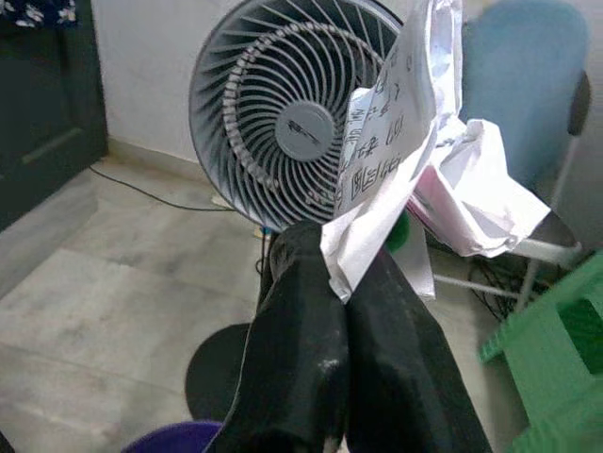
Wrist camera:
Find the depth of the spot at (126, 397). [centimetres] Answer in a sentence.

In camera coordinates, the spot at (126, 397) has a depth of 78.4 cm.

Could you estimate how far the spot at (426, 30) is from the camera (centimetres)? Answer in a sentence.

The depth of the spot at (426, 30) is 7.8 cm.

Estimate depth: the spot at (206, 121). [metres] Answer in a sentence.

The z-distance from the camera to the spot at (206, 121) is 0.394 m.

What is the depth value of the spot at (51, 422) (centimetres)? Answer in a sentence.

The spot at (51, 422) appears at a camera distance of 73.7 cm.

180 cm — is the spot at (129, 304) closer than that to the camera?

yes

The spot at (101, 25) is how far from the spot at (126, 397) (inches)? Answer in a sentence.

The real-world distance between the spot at (126, 397) and the spot at (101, 25) is approximately 41.2 in.

